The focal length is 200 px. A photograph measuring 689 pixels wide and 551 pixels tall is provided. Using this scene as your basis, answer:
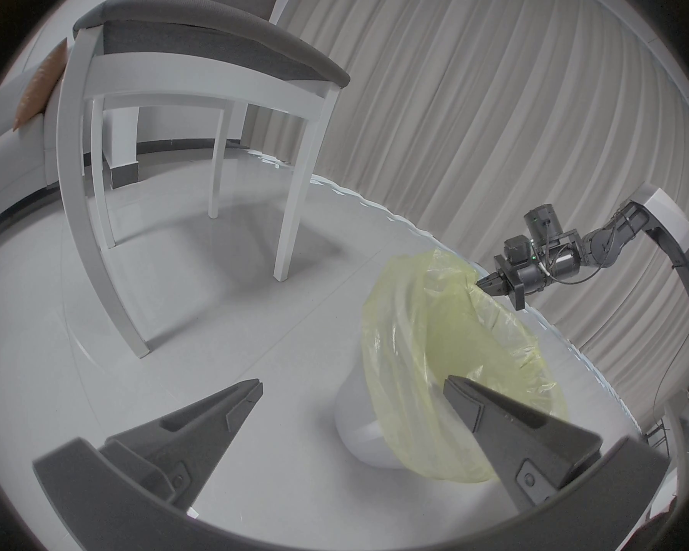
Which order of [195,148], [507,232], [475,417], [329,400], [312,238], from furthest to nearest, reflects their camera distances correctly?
[195,148] → [507,232] → [312,238] → [329,400] → [475,417]

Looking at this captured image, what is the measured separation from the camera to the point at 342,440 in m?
0.249

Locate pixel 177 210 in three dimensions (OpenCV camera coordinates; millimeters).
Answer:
(-576, -228, 548)

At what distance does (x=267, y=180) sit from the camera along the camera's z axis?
3.483 feet

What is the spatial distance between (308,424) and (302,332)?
176mm

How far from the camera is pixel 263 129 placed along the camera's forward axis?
1463 millimetres

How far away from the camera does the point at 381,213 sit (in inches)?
50.45

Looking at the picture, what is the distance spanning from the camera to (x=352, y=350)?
1.297 feet

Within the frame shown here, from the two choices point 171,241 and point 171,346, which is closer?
point 171,346

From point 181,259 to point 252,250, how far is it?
19.0 centimetres

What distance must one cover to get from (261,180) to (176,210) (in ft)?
1.966

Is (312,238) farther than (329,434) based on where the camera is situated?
Yes

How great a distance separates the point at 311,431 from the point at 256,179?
1191 millimetres

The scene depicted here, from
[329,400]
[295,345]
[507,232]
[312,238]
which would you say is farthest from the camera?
[507,232]

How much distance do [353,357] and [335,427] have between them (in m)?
0.143

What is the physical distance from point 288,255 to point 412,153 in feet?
3.699

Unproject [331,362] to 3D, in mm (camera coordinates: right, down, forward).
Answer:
(-24, 164, 357)

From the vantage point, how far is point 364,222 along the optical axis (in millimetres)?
1026

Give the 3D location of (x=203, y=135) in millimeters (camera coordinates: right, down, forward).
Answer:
(-1177, -1182, 1239)

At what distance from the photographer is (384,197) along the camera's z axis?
1.307 m

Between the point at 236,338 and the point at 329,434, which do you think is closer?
the point at 329,434

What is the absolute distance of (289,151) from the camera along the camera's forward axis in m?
1.457

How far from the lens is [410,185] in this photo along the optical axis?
1.163 m
